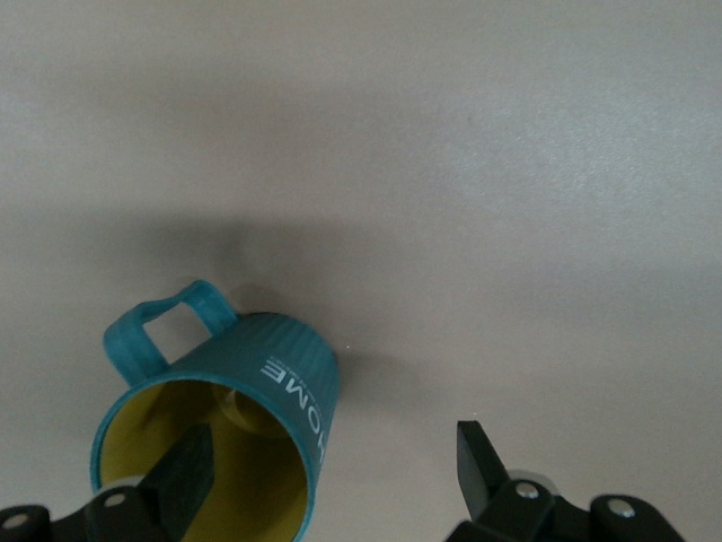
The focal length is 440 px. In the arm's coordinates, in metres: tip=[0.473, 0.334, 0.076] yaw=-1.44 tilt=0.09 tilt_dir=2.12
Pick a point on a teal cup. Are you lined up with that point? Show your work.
Teal cup: pixel (260, 381)
Going straight down, the gripper lands at: (354, 359)
Gap right in the image ≈ -0.025 m
Gap up in the image ≈ 0.022 m, ignoring height (the point only appears below the landing spot because of the viewpoint)
Image right, in the arm's axes = (cos(yaw), sin(yaw)) = (cos(-1.44), sin(-1.44)) = (0.130, -0.991)
Image up, in the arm's axes = (-sin(yaw), cos(yaw)) = (0.991, 0.130)
Move = gap right × image right + gap up × image up = -0.025 × (0.130, -0.991) + 0.022 × (0.991, 0.130) = (0.019, 0.028) m
New position = tip + move = (0.473, 0.334) + (0.019, 0.028) = (0.492, 0.362) m
Length of the move = √(0.019² + 0.028²) = 0.034 m
Lined up (within 0.02 m)? 0.034 ≥ 0.02, so no
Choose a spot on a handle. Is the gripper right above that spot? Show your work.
Handle: pixel (131, 350)
Going straight down, the gripper lands at: (354, 359)
Gap right in the image ≈ -0.071 m
Gap up in the image ≈ 0.034 m
Image right, in the arm's axes = (cos(yaw), sin(yaw)) = (cos(-1.44), sin(-1.44)) = (0.130, -0.991)
Image up, in the arm's axes = (-sin(yaw), cos(yaw)) = (0.991, 0.130)
Move = gap right × image right + gap up × image up = -0.071 × (0.130, -0.991) + 0.034 × (0.991, 0.130) = (0.024, 0.075) m
New position = tip + move = (0.473, 0.334) + (0.024, 0.075) = (0.497, 0.409) m
Length of the move = √(0.024² + 0.075²) = 0.079 m
Lined up (within 0.02 m)? 0.079 ≥ 0.02, so no
